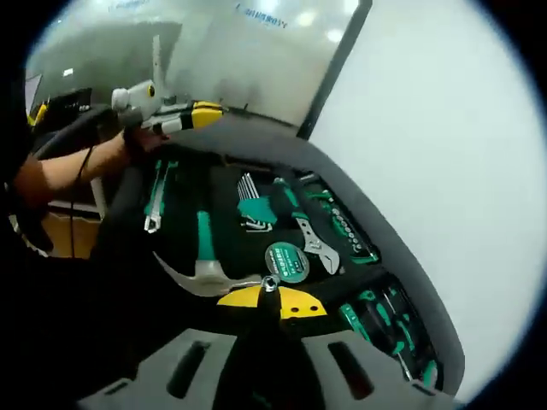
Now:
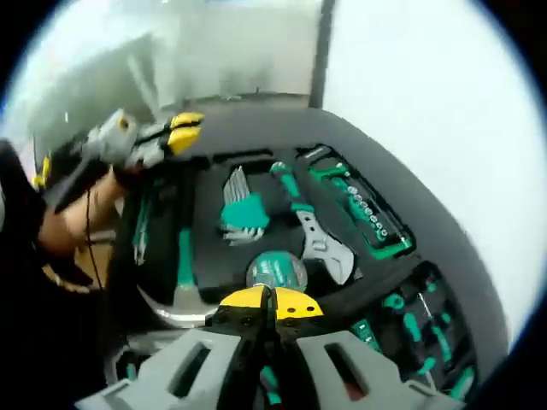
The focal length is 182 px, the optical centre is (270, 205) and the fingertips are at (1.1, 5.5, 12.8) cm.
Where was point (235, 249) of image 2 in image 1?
[252, 235]
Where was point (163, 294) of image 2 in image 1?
[184, 264]
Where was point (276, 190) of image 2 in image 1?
[280, 198]
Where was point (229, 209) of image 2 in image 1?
[244, 203]
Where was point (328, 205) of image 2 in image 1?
[319, 218]
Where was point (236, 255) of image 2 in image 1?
[253, 240]
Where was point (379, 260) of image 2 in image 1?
[356, 264]
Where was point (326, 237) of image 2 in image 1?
[319, 240]
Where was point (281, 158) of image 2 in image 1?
[281, 175]
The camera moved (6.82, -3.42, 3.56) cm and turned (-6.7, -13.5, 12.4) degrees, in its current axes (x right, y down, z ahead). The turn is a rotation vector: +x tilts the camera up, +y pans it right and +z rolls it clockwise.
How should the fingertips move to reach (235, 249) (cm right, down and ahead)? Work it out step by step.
In image 1: (252, 235)
Lens distortion: small
Without the rotation = (252, 235) rotated by (6.7, 13.5, -12.4) degrees = (299, 212)
Disparity in x = 299 − 235 = 64 px
Pixels from centre = 299 − 270 = 29 px
Depth = (focal length × move right − pixels from centre × move ahead) / disparity = (182 × 6.82 − 29 × 3.56) / 64 = (1241.24 − 103.24) / 64 = 1138 / 64 = 17.8 cm
Right of the camera ≈ -3.6 cm
Down from the camera ≈ 4.5 cm
From the fingertips = (right, down, depth) − fingertips = (-3.6, 4.5, 17.8) − (1.1, 5.5, 12.8) = (-4.7, -1.0, 5.0) cm
Between the fingers? no
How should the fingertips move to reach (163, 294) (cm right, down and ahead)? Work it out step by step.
In image 1: (184, 264)
Lens distortion: too large to triangulate
Estimated depth ≈ 13.3 cm
Right of the camera ≈ -10.0 cm
Down from the camera ≈ 8.4 cm
From the fingertips = (right, down, depth) − fingertips = (-10.0, 8.4, 13.3) − (1.1, 5.5, 12.8) = (-11.1, 2.9, 0.5) cm
Between the fingers? no
